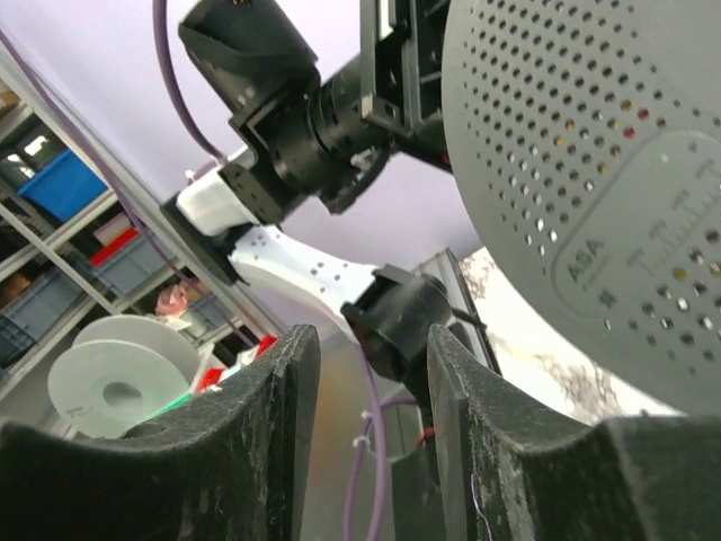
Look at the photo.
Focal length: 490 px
the camera and the surface at (567, 309) more than 200 mm apart?
Answer: no
Say the depth of the surface at (553, 363). Measure in millimeters. Just the number.
Answer: 443
Looking at this photo, what's the depth of the surface at (469, 470), in millimeters? Just the number.
Answer: 72
What distance separates the surface at (701, 348) from the camera, in millimeters? Just the number.
Answer: 86
